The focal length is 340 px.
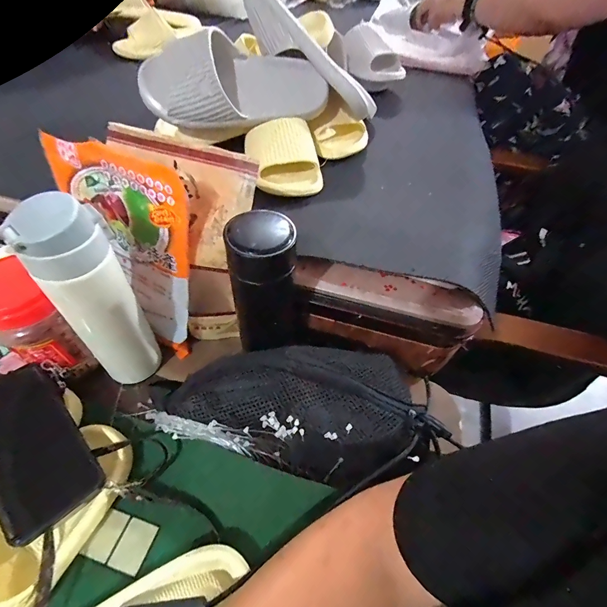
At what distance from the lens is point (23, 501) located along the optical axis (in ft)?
0.98

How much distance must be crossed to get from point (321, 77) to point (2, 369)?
1.816ft

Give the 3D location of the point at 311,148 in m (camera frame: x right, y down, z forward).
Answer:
(0.011, -0.223, 0.482)

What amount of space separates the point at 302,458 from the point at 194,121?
1.489 feet

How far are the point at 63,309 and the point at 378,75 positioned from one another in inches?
25.93

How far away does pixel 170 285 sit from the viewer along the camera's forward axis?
0.38 m

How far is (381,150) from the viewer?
559 mm

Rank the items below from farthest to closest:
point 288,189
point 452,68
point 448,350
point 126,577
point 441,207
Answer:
point 452,68, point 441,207, point 288,189, point 448,350, point 126,577

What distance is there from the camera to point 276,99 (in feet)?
1.64

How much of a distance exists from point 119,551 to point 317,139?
57.7cm

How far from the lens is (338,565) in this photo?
0.820 feet

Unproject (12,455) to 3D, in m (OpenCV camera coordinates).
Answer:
(-0.271, 0.142, 0.312)

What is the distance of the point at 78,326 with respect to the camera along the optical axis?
325 mm

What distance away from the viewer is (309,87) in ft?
1.58

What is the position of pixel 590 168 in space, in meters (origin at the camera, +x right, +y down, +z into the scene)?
(0.738, -0.348, 0.862)

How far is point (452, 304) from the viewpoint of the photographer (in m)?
0.38

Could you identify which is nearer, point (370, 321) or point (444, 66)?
point (370, 321)

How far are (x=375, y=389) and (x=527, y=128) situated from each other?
87.7cm

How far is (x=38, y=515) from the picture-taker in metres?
0.30

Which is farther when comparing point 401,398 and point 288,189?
point 288,189

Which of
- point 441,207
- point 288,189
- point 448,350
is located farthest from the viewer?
point 441,207

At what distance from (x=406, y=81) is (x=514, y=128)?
0.36 metres

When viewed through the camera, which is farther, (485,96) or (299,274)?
(485,96)
